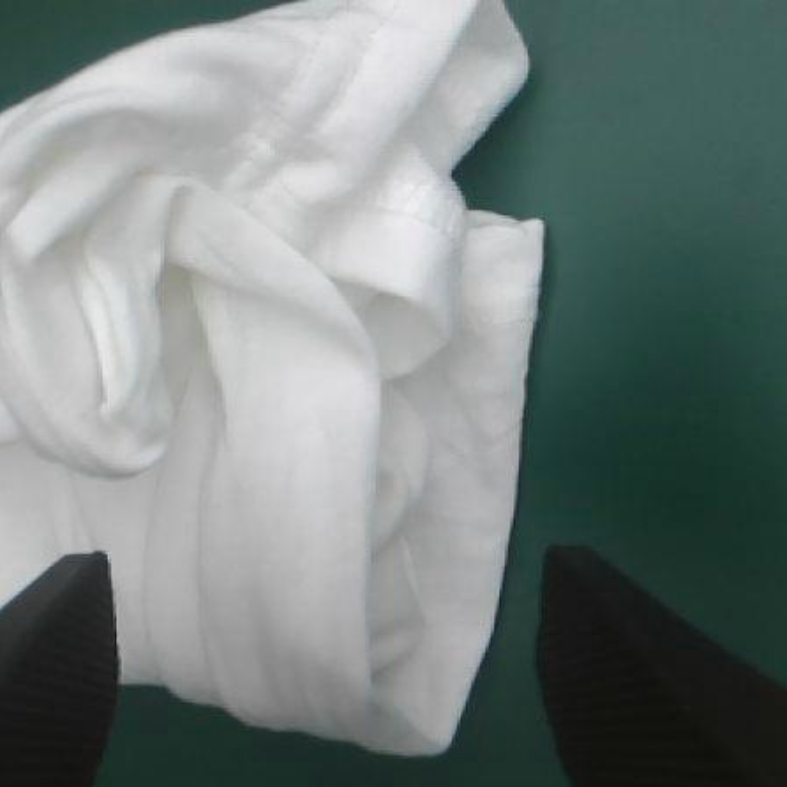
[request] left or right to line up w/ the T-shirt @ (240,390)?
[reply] Left
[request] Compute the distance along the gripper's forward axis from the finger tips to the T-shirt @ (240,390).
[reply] 40 millimeters
